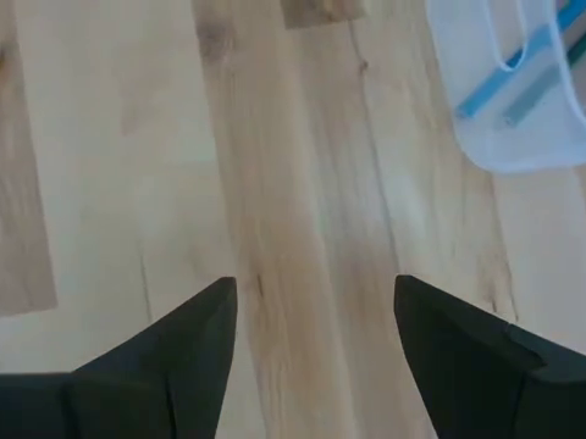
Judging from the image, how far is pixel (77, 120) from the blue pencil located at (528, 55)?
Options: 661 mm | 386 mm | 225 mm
225 mm
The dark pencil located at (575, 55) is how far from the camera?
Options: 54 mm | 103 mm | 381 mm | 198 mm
198 mm
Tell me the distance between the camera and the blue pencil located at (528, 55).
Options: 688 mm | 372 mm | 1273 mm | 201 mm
201 mm
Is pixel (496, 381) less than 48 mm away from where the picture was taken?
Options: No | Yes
No
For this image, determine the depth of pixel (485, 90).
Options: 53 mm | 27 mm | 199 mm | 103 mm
199 mm
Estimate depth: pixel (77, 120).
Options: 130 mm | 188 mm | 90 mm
188 mm
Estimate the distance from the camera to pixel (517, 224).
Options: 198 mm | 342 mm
198 mm
